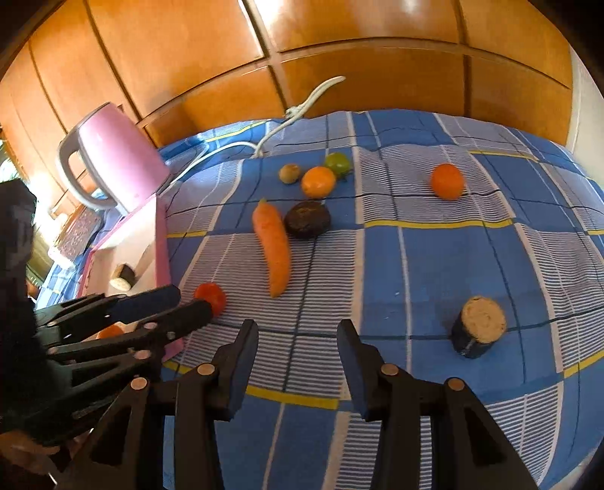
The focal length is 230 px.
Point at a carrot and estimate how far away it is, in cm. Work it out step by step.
Location: (267, 222)
Opposite edges: (263, 249), (288, 243)
Size in pixels = sqrt((288 - 263)**2 + (249 - 243)**2) = 26 px
Physical size ~ 2.3 cm
Distance from the camera = focal length * physical size / size in pixels = 230 * 2.3 / 26 = 20.3 cm
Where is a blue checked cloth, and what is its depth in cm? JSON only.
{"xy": [401, 257], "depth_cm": 17.7}
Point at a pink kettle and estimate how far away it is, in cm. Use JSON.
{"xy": [122, 162], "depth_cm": 30.7}
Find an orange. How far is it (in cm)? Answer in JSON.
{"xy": [317, 182], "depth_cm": 23.8}
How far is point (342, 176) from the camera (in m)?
0.26
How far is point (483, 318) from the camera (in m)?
0.10
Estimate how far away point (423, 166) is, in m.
0.24
